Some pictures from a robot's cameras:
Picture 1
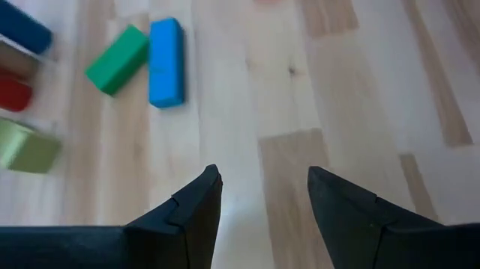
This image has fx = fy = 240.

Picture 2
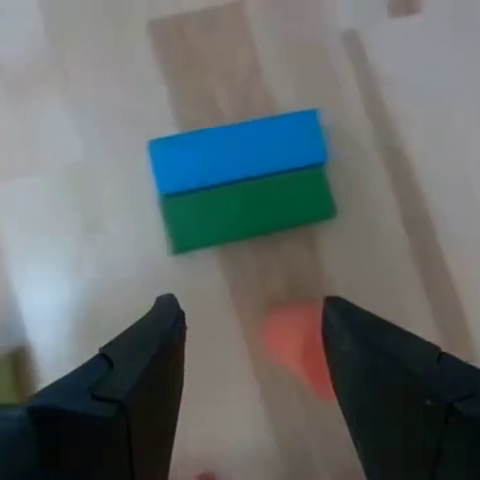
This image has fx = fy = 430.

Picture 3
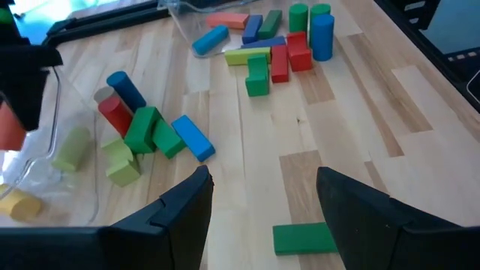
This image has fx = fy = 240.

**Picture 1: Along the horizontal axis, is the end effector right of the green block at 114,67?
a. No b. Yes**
b. Yes

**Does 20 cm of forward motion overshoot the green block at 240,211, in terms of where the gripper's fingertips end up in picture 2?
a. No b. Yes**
b. Yes

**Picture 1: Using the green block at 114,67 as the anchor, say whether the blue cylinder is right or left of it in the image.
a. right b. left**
b. left

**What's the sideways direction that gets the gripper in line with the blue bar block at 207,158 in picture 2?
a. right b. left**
b. left

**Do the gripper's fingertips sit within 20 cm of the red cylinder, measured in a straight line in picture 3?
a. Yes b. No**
b. No

